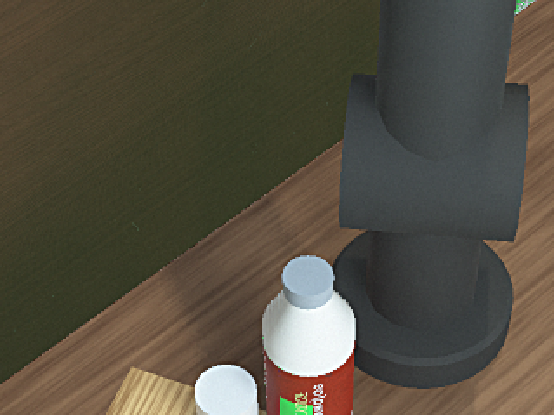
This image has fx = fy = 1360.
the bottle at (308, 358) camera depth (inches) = 32
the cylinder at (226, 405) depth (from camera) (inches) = 35
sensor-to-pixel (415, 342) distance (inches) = 36
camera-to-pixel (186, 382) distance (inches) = 37
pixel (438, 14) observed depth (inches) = 29
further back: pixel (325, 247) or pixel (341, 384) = pixel (325, 247)
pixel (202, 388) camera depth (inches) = 35
